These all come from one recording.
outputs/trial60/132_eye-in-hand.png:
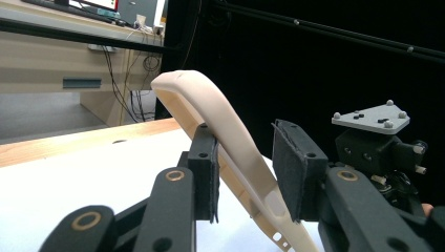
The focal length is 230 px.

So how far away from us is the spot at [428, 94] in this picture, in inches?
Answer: About 36.0 in
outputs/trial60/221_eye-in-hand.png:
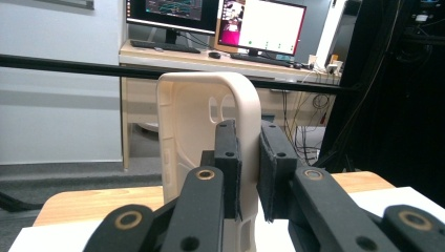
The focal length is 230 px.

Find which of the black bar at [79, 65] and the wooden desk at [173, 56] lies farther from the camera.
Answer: The wooden desk
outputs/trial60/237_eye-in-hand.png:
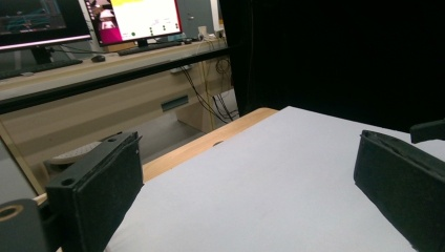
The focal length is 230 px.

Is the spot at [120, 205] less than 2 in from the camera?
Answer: No
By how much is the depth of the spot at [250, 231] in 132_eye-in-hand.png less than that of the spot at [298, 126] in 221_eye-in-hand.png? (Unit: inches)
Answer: 56.6 in
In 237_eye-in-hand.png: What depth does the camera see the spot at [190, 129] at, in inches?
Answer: About 81.2 in
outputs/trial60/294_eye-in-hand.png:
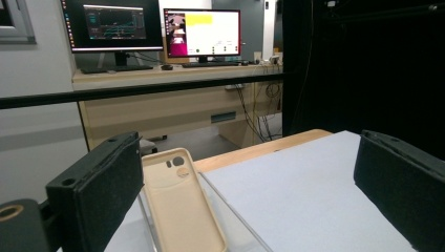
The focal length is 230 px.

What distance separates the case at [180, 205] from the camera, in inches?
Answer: About 12.6 in
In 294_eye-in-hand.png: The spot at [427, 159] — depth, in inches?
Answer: About 2.7 in
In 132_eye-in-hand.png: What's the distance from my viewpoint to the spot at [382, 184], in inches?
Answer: About 7.5 in
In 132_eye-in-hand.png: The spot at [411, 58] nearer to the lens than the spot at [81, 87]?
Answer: Yes
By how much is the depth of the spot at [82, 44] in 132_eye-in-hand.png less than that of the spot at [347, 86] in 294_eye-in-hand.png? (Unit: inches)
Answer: 9.5 in
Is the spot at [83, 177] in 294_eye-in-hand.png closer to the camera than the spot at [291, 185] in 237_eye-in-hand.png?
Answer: Yes
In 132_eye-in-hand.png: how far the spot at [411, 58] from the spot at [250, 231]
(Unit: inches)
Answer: About 40.4 in
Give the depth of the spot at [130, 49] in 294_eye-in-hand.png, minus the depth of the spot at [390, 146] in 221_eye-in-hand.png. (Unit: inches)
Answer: 9.1 in
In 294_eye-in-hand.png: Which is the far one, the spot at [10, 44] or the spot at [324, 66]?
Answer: The spot at [324, 66]
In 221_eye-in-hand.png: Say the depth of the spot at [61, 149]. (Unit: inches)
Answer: About 50.5 in
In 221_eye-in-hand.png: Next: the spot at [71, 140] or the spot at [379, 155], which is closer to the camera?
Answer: The spot at [71, 140]
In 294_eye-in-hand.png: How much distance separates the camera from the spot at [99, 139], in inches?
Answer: About 53.5 in
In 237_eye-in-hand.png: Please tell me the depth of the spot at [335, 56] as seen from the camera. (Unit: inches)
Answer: About 49.8 in
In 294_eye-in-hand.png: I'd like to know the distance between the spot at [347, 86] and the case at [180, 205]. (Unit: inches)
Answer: About 60.1 in
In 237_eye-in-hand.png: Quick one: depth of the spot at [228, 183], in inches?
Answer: About 16.0 in
